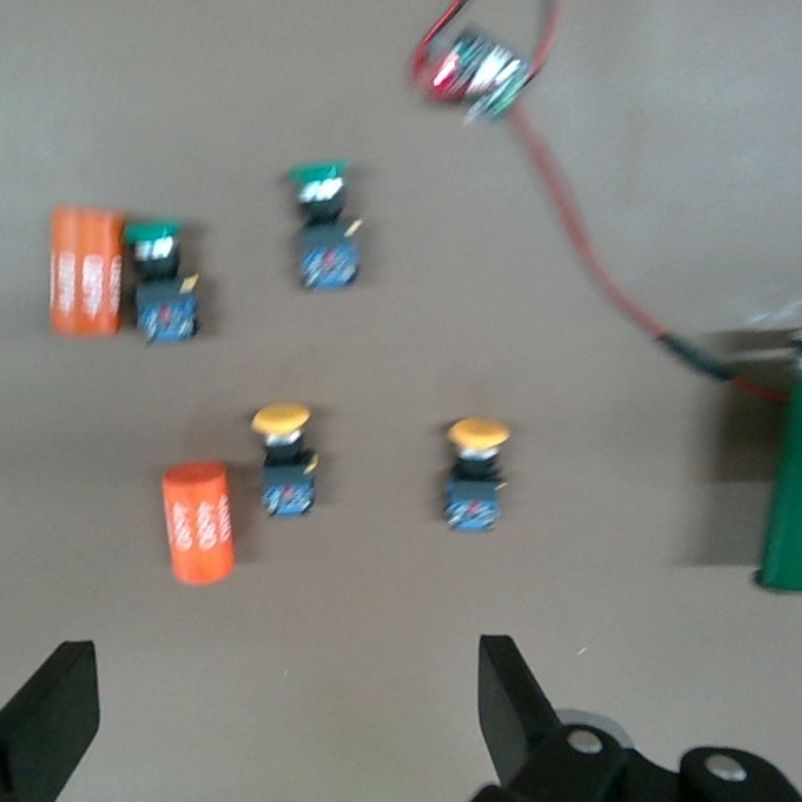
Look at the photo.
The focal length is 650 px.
- the yellow cap @ 278,418 range from camera (mm): 458
- fingertip plane to the orange cylinder @ 196,485 (mm): 291
- fingertip centering move for the yellow cap @ 278,418 (mm): 29 left, 29 up
- lateral gap from the jaws to the orange cylinder @ 196,485 (mm): 86 left
